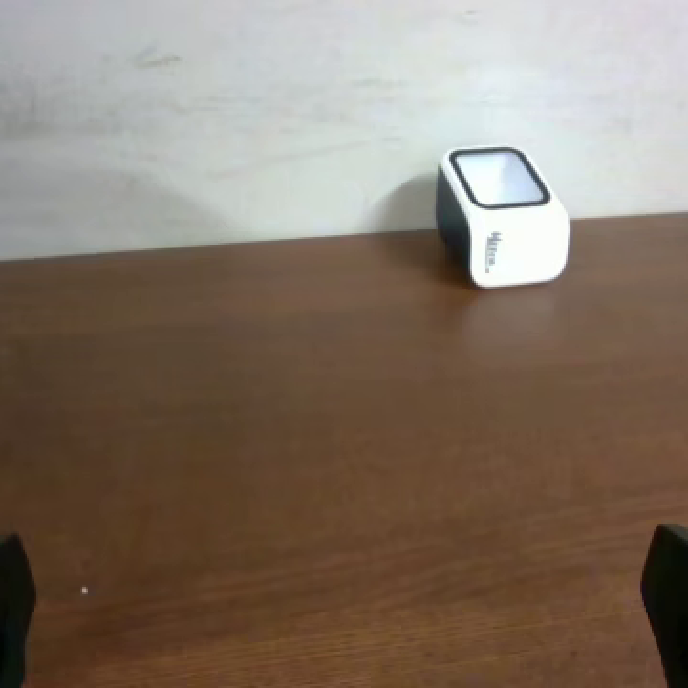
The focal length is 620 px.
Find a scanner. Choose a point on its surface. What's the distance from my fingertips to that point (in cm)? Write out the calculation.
Where the fingertips would meet: pixel (335, 564), depth ≈ 9.5 cm
Scanner: pixel (503, 215), depth ≈ 51.3 cm
Forward = object depth − fingertip depth = 51.3 − 9.5 = 41.8 cm
Right of the fingertips ≈ 13.5 cm
Down from the fingertips ≈ -14.1 cm
Total distance = √(forward² + right² + down²) = √(41.8² + 13.5² + (-14.1)²) = 46.1 cm
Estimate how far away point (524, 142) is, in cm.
61.8
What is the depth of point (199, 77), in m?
0.54
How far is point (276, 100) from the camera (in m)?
0.56
